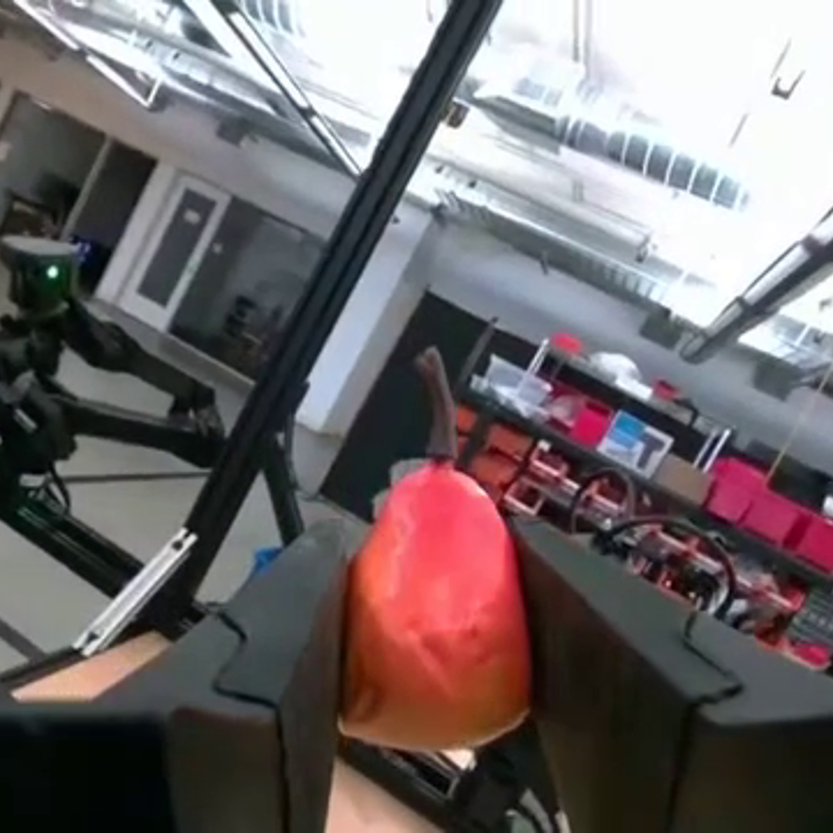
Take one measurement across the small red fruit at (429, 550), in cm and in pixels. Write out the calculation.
Real size ≈ 2.1 cm
Endpoints: (359, 550), (514, 550)
Apparent size = 514 - 359 = 155 px
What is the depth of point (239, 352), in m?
5.379
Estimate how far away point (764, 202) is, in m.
3.518
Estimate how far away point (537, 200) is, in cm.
481.0
